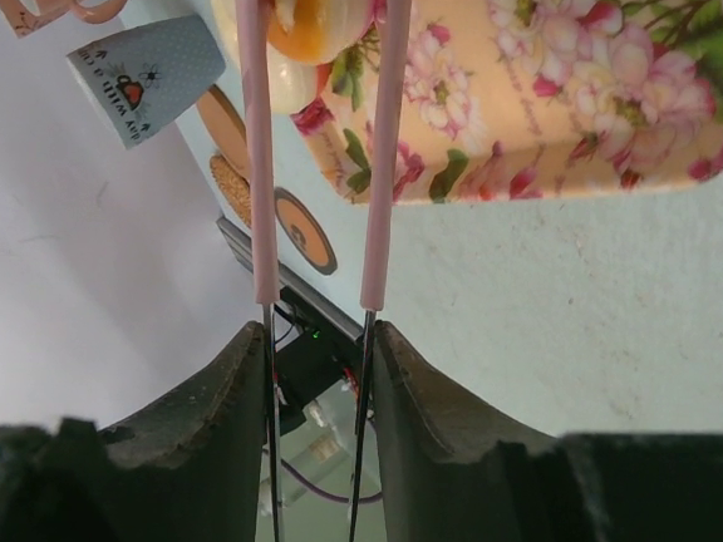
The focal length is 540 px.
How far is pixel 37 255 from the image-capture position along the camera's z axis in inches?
25.91

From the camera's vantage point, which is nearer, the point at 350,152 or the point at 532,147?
the point at 532,147

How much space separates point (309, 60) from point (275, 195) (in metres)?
0.290

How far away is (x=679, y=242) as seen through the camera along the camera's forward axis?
0.154 m

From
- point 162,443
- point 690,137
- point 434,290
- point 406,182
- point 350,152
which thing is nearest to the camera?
point 162,443

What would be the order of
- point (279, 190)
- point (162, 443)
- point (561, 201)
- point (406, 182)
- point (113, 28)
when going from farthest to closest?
point (113, 28) > point (279, 190) > point (406, 182) > point (561, 201) > point (162, 443)

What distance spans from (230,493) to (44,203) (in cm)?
69.3

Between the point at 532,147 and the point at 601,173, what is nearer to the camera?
the point at 601,173

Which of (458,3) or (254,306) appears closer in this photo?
(458,3)

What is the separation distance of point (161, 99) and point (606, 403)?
30.4 centimetres

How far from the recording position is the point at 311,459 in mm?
1059

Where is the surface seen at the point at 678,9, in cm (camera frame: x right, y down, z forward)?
(6.5, -5.4, 11.5)

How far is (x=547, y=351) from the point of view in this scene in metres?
0.244

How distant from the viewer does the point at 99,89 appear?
31.5 centimetres

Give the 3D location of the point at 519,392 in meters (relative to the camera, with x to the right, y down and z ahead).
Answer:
(0.082, 0.063, 0.291)

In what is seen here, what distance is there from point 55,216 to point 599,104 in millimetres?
680

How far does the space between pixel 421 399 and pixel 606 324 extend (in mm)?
137

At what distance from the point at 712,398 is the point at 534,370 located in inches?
3.58

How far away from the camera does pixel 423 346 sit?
0.372 m

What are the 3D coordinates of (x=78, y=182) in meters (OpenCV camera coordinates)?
(-0.358, -0.112, 0.654)

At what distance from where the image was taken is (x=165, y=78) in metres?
0.335

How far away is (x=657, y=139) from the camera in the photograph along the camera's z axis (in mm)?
133

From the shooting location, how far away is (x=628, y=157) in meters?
0.137
